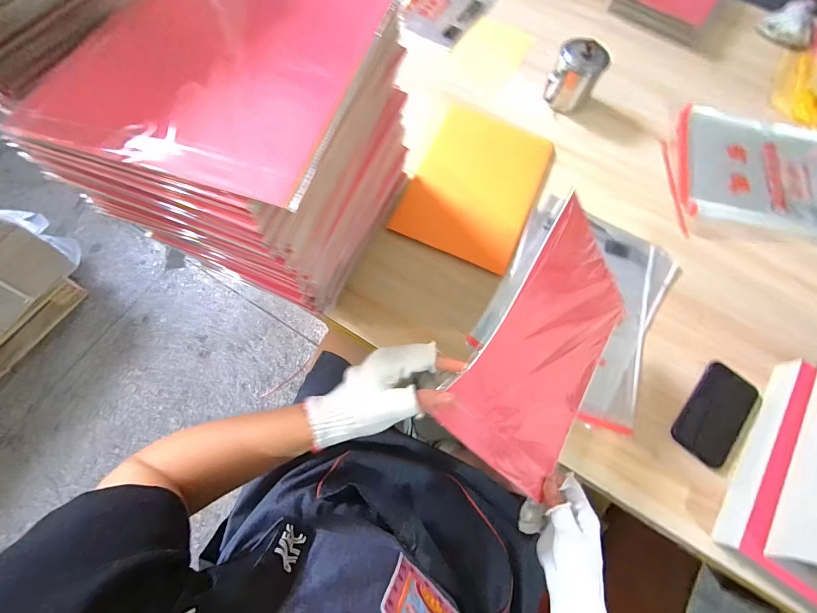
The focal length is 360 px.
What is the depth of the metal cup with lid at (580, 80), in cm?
71.2
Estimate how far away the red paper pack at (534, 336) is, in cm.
42.3
